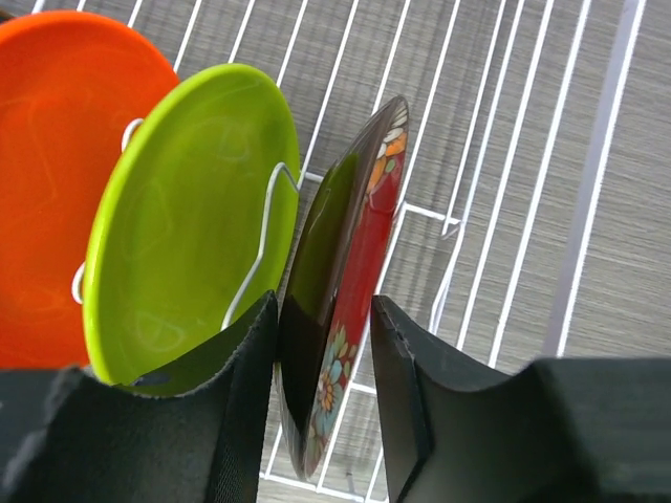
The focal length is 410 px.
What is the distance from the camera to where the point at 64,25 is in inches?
5.42

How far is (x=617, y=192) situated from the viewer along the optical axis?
286 mm

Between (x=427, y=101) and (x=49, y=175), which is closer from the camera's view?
(x=49, y=175)

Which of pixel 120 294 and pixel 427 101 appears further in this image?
pixel 427 101

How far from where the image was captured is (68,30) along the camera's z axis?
0.140 metres

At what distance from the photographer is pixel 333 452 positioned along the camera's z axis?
255 millimetres

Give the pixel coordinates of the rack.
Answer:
(587,210)

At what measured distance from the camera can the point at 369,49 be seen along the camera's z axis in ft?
0.890

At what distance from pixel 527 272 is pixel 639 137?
0.426ft

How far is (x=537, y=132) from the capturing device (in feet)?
0.925

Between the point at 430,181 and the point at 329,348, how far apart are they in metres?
0.184

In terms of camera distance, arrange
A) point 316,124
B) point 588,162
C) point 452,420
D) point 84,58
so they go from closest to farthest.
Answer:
1. point 452,420
2. point 84,58
3. point 316,124
4. point 588,162

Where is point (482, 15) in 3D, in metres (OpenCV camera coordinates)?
(0.101, -0.165, 0.281)

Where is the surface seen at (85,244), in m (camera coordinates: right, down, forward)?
(-0.112, -0.004, 0.181)

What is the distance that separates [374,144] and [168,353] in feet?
0.366

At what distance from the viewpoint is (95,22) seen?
0.484 feet

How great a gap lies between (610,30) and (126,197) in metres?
0.342

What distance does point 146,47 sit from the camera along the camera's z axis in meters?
0.173
